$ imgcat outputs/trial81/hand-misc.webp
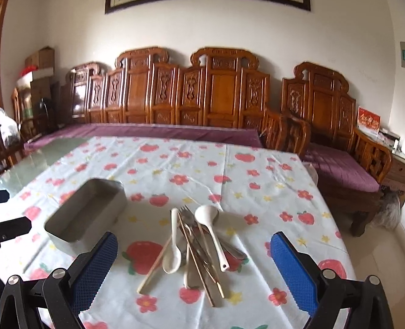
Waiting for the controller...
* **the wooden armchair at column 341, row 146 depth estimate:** 1.24 m
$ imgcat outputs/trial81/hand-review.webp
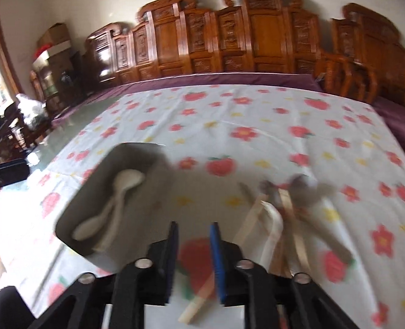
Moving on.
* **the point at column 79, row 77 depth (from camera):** 1.51 m
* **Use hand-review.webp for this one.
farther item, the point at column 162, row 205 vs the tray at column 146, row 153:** The tray at column 146, row 153
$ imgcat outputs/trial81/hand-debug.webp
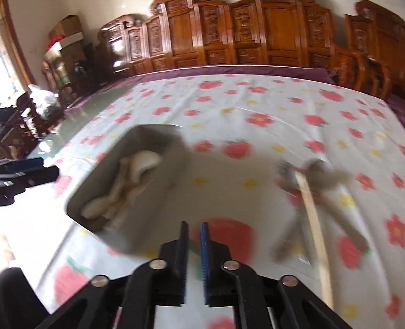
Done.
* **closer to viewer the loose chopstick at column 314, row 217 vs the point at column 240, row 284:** The point at column 240, row 284
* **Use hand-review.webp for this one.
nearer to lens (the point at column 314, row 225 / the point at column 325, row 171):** The point at column 314, row 225
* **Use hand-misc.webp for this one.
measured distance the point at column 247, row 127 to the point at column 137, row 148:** 0.90 m
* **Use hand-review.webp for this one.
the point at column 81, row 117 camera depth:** 0.72 m
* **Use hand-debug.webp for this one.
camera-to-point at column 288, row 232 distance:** 0.19 m
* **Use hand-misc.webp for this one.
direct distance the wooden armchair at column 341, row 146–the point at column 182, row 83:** 1.39 m
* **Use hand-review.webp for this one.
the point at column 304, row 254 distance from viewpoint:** 0.18 m
